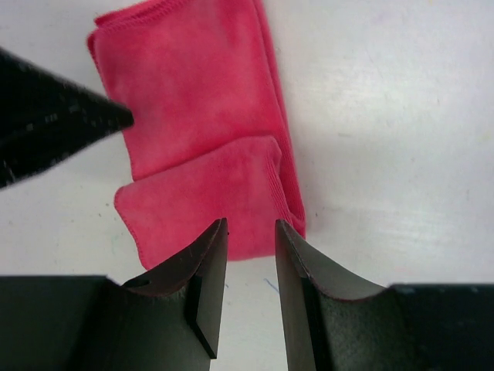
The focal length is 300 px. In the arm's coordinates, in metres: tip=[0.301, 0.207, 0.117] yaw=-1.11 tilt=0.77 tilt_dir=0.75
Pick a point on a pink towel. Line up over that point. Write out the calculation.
Pink towel: at (189, 63)
Where the gripper would land: (278, 201)
Offset right in the picture ~ -0.076 m
Offset up in the picture ~ 0.104 m
Picture right, in the arm's axes = (cos(yaw), sin(yaw)) = (cos(-1.11), sin(-1.11)) = (0.445, -0.896)
Picture up, in the arm's axes = (-sin(yaw), cos(yaw)) = (0.896, 0.445)
Move = offset right * picture right + offset up * picture up = -0.076 * (0.445, -0.896) + 0.104 * (0.896, 0.445) = (0.059, 0.114) m
Target = tip + move = (0.301, 0.207) + (0.059, 0.114) = (0.360, 0.321) m
Length of the move = sqrt(0.059**2 + 0.114**2) = 0.128 m
Lined up already (within 0.02 m)? 0.128 >= 0.02, so no
